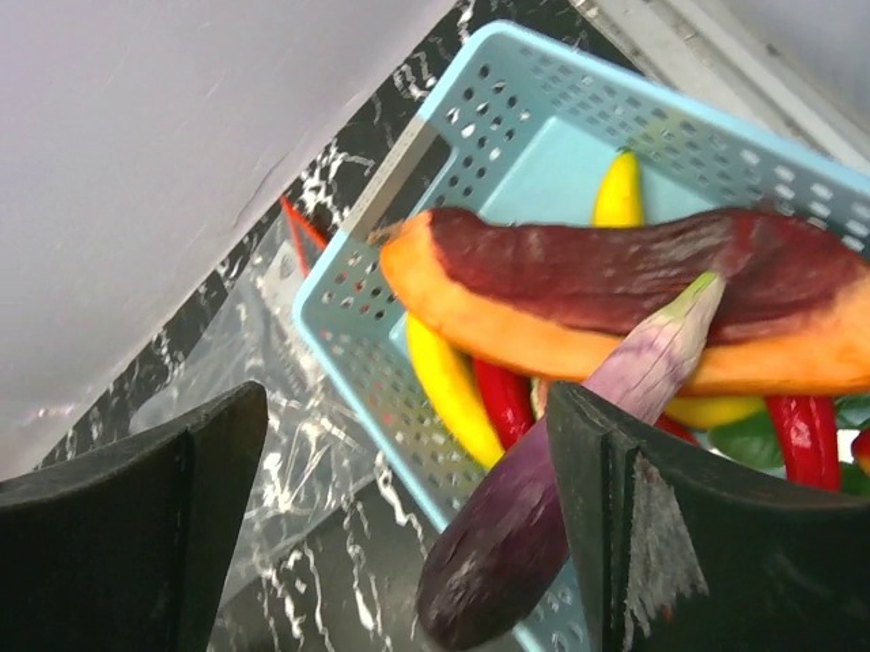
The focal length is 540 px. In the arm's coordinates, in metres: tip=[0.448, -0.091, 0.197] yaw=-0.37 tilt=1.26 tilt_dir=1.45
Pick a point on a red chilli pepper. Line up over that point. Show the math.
Red chilli pepper: at (506, 390)
Going straight down, the gripper lands at: (611, 438)
Error right in the picture ≈ -0.039 m
Error up in the picture ≈ 0.025 m
Picture right, in the arm's axes = (cos(yaw), sin(yaw)) = (cos(-0.37), sin(-0.37)) = (0.932, -0.362)
Picture up, in the arm's axes = (-sin(yaw), cos(yaw)) = (0.362, 0.932)
Move = error right * picture right + error up * picture up = -0.039 * (0.932, -0.362) + 0.025 * (0.362, 0.932) = (-0.027, 0.037) m
Target = tip + move = (0.448, -0.091) + (-0.027, 0.037) = (0.421, -0.054) m
Length of the move = sqrt((-0.027)^2 + 0.037^2) = 0.046 m
Lined up before the move (within 0.02 m)? 0.046 >= 0.02, so no
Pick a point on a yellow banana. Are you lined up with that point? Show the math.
Yellow banana: at (442, 370)
Going straight down, the gripper lands at: (611, 438)
Error right in the picture ≈ -0.082 m
Error up in the picture ≈ 0.042 m
Picture right, in the arm's axes = (cos(yaw), sin(yaw)) = (cos(-0.37), sin(-0.37)) = (0.932, -0.362)
Picture up, in the arm's axes = (-sin(yaw), cos(yaw)) = (0.362, 0.932)
Move = error right * picture right + error up * picture up = -0.082 * (0.932, -0.362) + 0.042 * (0.362, 0.932) = (-0.061, 0.069) m
Target = tip + move = (0.448, -0.091) + (-0.061, 0.069) = (0.387, -0.022) m
Length of the move = sqrt((-0.061)^2 + 0.069^2) = 0.092 m
Lined up (within 0.02 m)? 0.092 >= 0.02, so no
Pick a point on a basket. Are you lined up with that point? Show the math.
Basket: at (533, 114)
Going straight down, the gripper lands at: (611, 438)
Error right in the picture ≈ -0.020 m
Error up in the picture ≈ 0.199 m
Picture right, in the arm's axes = (cos(yaw), sin(yaw)) = (cos(-0.37), sin(-0.37)) = (0.932, -0.362)
Picture up, in the arm's axes = (-sin(yaw), cos(yaw)) = (0.362, 0.932)
Move = error right * picture right + error up * picture up = -0.020 * (0.932, -0.362) + 0.199 * (0.362, 0.932) = (0.053, 0.193) m
Target = tip + move = (0.448, -0.091) + (0.053, 0.193) = (0.501, 0.102) m
Length of the move = sqrt(0.053^2 + 0.193^2) = 0.200 m
Lined up (within 0.02 m)? 0.200 >= 0.02, so no
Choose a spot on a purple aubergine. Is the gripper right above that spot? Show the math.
Purple aubergine: at (491, 567)
Going straight down, the gripper lands at: (611, 438)
Error right in the picture ≈ -0.005 m
Error up in the picture ≈ -0.051 m
Picture right, in the arm's axes = (cos(yaw), sin(yaw)) = (cos(-0.37), sin(-0.37)) = (0.932, -0.362)
Picture up, in the arm's axes = (-sin(yaw), cos(yaw)) = (0.362, 0.932)
Move = error right * picture right + error up * picture up = -0.005 * (0.932, -0.362) + (-0.051) * (0.362, 0.932) = (-0.023, -0.046) m
Target = tip + move = (0.448, -0.091) + (-0.023, -0.046) = (0.425, -0.137) m
Length of the move = sqrt((-0.023)^2 + (-0.046)^2) = 0.051 m
Lined up (within 0.02 m)? 0.051 >= 0.02, so no
